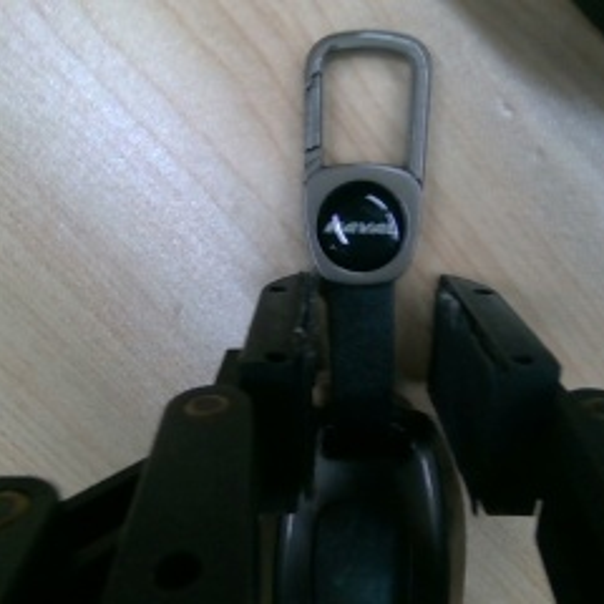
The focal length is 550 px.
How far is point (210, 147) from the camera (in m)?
0.10
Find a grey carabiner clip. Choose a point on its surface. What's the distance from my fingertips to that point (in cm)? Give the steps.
Where the fingertips would meet: pixel (372, 333), depth ~ 11.2 cm
Grey carabiner clip: pixel (361, 195), depth ~ 8.0 cm
Ahead = object depth - fingertip depth = 8.0 - 11.2 = -3.2 cm
Right of the fingertips ~ -0.4 cm
Down from the fingertips ~ -2.2 cm
Straight-line distance = sqrt(ahead**2 + right**2 + down**2) = sqrt((-3.2)**2 + (-0.4)**2 + (-2.2)**2) = 3.9 cm
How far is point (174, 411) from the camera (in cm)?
6.8
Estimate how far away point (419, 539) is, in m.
0.08
